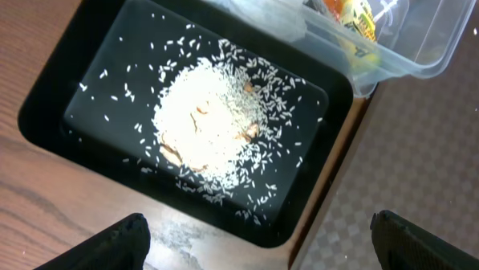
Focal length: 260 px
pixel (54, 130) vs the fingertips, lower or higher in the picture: higher
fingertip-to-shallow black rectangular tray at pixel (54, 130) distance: 266 millimetres
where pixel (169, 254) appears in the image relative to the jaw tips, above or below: below
